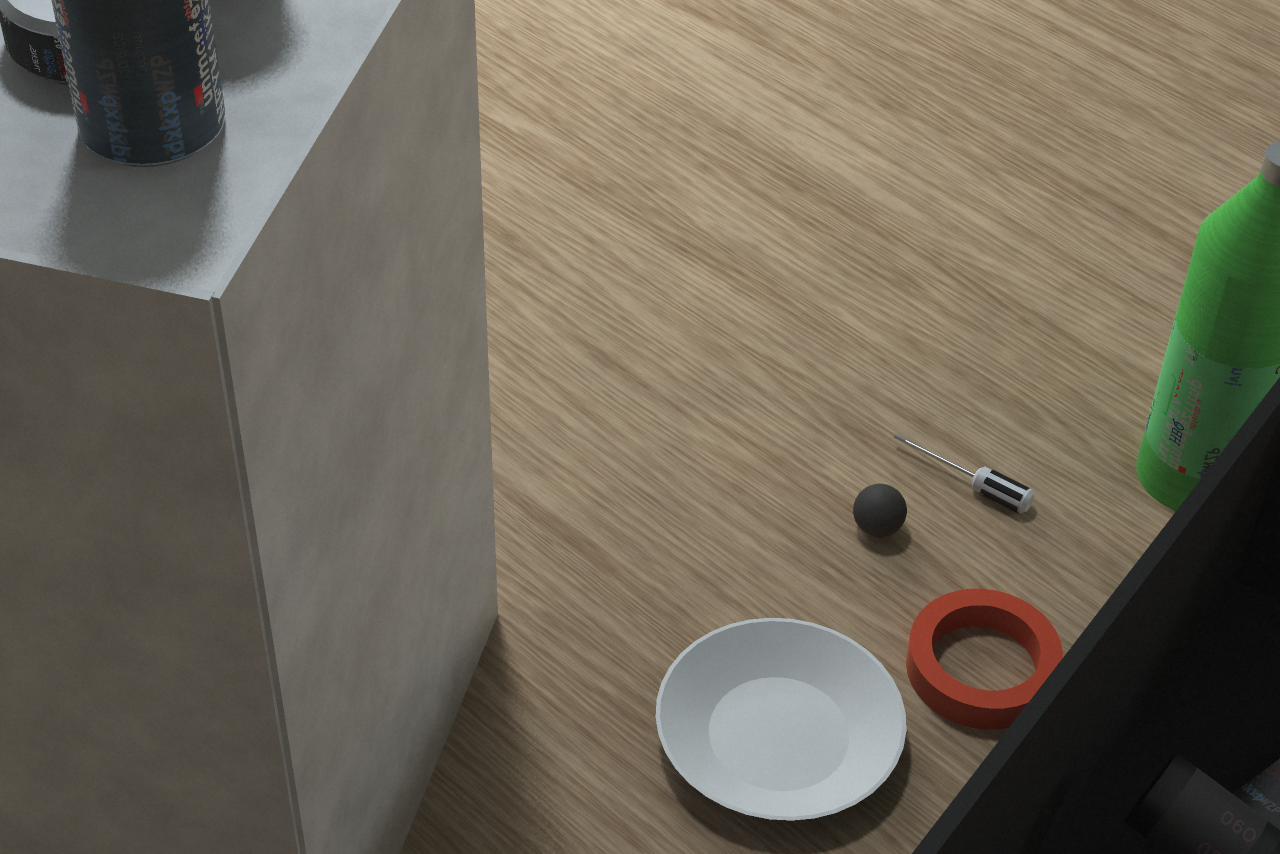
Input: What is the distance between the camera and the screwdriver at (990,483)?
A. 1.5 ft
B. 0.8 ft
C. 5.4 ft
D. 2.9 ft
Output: C.
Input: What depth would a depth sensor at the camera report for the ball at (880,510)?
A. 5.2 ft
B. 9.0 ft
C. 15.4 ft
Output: A.
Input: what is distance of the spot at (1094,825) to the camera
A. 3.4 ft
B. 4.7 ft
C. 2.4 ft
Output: B.
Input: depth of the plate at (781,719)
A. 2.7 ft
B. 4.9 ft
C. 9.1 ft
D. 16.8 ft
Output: B.
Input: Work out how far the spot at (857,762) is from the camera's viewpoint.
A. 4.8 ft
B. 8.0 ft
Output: A.
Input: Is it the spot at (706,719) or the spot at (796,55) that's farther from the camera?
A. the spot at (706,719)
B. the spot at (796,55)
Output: B.
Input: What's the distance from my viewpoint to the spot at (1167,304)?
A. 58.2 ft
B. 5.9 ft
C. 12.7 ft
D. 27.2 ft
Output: B.
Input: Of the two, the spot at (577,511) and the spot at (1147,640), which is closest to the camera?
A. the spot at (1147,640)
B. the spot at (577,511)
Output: A.
